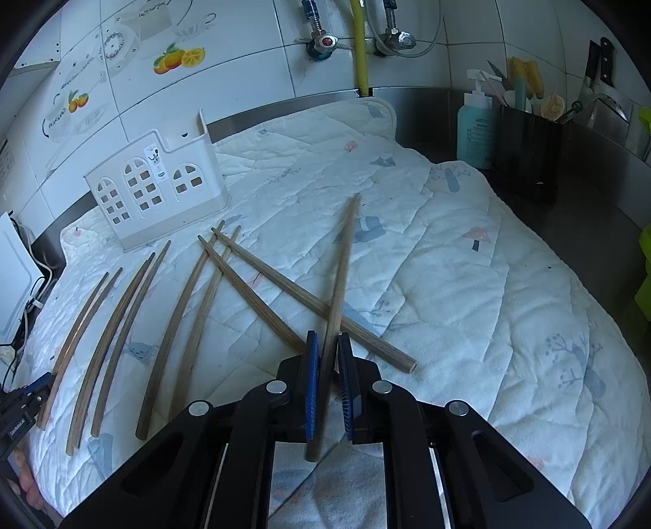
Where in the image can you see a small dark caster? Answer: not in frame
is there a quilt here
Return a boolean. Answer: true
Where in the image do you see any holder, and how far from the camera (in centimetres)? Answer: 154,191, 25 cm
how far away is point 171,360 from the camera in this shot
(in centimetres) Roughly is fine. Answer: ~14 cm
